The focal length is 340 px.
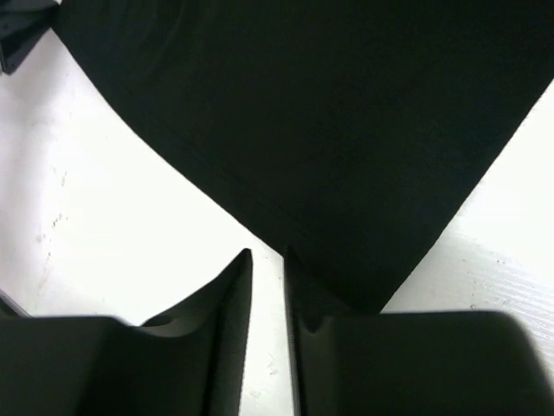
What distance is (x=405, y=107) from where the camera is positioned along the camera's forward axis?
166 millimetres

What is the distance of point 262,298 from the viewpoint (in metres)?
0.214

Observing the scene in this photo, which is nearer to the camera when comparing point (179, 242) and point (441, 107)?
point (441, 107)

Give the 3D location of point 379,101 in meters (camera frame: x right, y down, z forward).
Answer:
(0.051, -0.055, 0.172)

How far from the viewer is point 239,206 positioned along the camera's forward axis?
0.222m

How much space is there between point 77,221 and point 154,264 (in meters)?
0.121

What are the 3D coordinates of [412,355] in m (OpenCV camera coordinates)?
(0.012, 0.013, 0.031)

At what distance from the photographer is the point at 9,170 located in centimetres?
41.6

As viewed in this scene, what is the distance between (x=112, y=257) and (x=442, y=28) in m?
0.294

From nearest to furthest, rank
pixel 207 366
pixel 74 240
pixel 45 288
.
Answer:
pixel 207 366, pixel 74 240, pixel 45 288

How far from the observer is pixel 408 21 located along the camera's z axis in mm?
164

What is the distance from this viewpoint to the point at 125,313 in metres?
0.290

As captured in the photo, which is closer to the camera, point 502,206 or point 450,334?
point 450,334

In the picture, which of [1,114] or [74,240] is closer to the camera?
[74,240]

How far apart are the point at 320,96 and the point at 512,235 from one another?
0.116 metres

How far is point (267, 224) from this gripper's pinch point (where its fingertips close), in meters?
0.062

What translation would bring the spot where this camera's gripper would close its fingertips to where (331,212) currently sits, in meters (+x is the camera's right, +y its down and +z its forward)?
(0.034, -0.018, 0.039)

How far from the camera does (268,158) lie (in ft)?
0.683

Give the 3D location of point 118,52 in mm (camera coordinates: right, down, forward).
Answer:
(-138, -137, 291)

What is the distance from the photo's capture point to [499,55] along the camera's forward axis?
14.5 centimetres

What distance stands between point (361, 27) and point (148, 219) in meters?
0.205

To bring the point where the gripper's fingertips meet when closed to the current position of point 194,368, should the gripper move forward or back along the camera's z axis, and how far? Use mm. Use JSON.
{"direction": "back", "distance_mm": 97}

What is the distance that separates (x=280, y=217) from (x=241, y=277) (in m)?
0.098

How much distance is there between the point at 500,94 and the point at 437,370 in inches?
6.10

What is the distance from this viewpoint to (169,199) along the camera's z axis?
26.0cm

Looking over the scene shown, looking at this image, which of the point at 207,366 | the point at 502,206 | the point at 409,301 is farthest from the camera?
the point at 409,301

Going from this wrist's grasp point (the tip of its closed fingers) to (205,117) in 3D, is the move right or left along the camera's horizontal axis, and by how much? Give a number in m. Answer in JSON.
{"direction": "left", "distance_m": 0.046}
